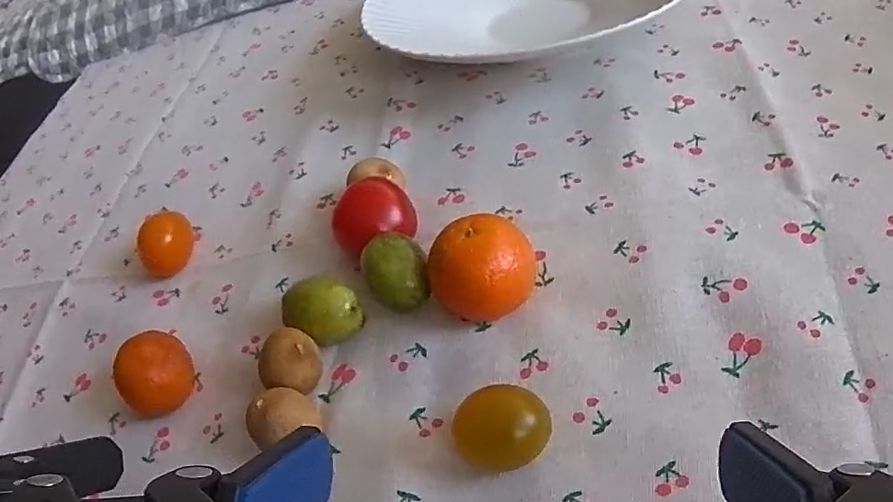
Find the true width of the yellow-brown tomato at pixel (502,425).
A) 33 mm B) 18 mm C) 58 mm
A
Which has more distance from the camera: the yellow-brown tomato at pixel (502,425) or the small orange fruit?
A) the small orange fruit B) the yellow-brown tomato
A
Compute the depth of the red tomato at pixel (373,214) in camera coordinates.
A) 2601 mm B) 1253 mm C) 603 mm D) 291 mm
D
